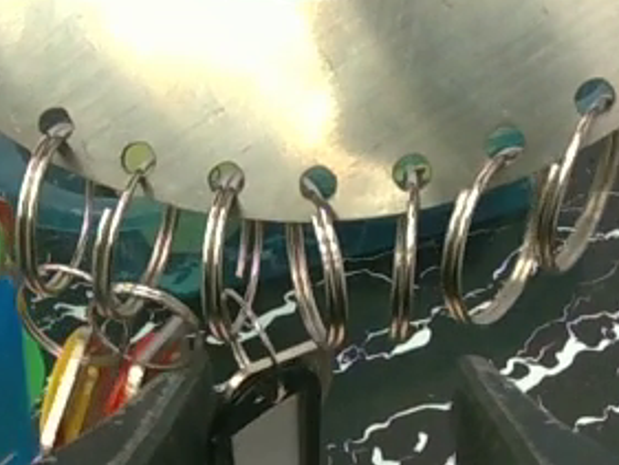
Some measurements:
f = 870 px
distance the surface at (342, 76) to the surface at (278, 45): 0.3 inches
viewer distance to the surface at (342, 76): 4.1 inches
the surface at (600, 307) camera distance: 18.1 inches
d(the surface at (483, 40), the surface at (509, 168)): 0.6 inches
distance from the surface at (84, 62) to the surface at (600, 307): 15.8 inches
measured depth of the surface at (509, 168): 4.1 inches
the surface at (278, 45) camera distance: 4.1 inches
